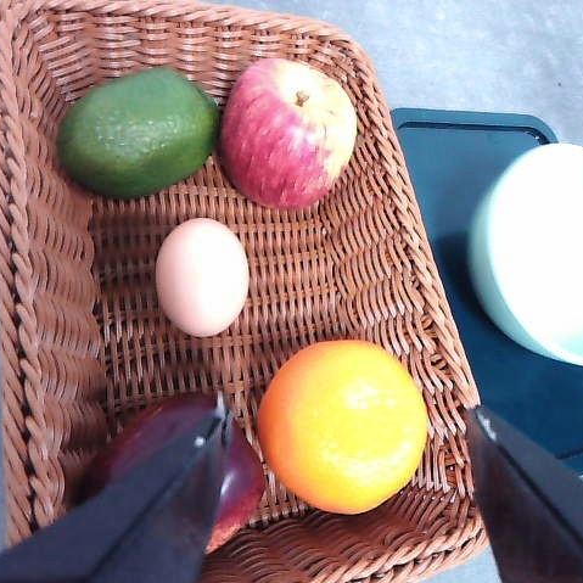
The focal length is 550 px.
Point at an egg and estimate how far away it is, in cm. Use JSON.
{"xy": [201, 273], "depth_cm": 25.8}
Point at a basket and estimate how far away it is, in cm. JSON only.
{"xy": [342, 268], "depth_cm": 32.8}
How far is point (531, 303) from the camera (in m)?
0.384
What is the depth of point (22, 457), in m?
0.195
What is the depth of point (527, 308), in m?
0.380
